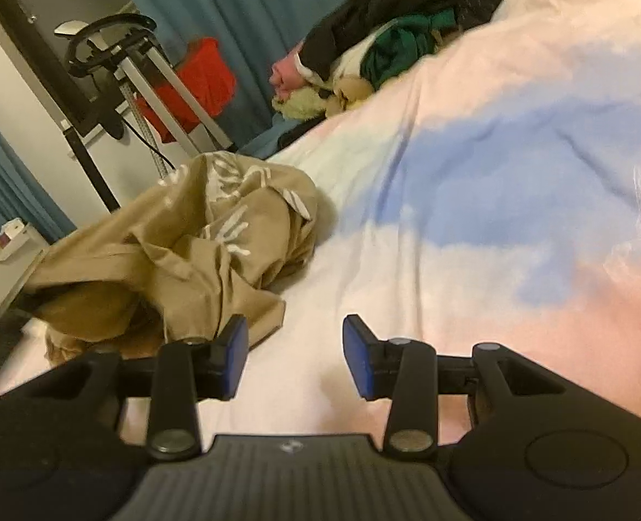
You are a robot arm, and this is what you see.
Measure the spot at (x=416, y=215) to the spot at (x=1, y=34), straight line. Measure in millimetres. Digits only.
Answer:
2038
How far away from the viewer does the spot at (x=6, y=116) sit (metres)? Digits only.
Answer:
1.382
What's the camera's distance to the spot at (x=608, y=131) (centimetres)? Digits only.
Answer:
22.9
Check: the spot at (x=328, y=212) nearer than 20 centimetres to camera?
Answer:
nope
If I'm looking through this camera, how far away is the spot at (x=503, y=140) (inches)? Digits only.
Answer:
11.5
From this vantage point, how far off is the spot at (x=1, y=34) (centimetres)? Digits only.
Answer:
121.1
